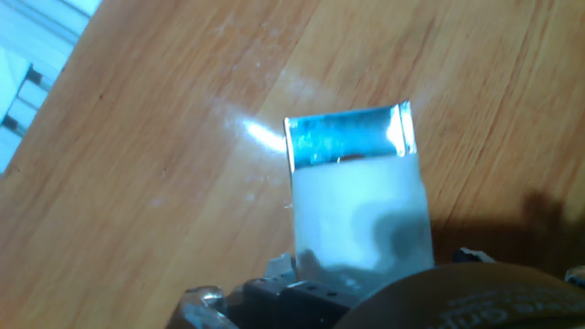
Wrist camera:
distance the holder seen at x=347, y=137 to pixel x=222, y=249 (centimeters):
14
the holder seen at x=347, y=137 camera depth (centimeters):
34
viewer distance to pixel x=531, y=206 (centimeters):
33
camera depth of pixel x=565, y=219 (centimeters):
33
